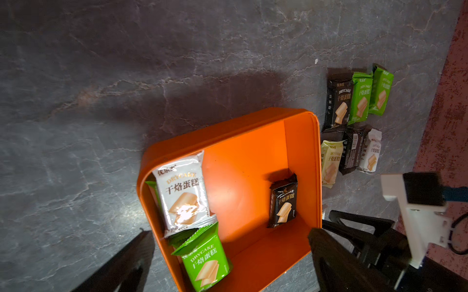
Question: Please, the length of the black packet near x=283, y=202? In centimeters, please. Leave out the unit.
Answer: 6.5

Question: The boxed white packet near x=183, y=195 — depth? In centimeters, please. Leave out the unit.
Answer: 15.8

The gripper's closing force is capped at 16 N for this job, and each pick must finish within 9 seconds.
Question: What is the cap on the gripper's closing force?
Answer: The gripper's closing force is capped at 16 N.

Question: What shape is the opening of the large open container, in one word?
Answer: Rectangular

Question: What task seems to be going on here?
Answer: Sorting or packing snack packets

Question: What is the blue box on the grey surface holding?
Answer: The box is orange; it holds snack packets.

